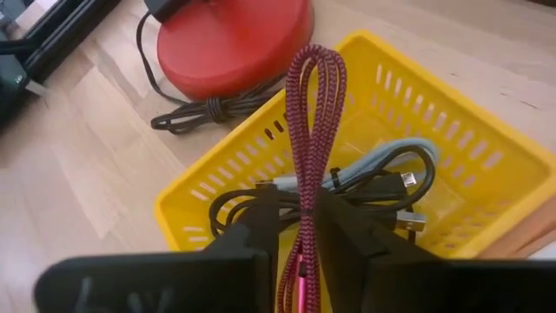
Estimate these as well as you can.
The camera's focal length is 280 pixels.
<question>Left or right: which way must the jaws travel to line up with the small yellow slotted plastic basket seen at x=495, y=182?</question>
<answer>I'm going with right.</answer>
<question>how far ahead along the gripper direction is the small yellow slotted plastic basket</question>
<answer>About 18 millimetres, forward only.</answer>
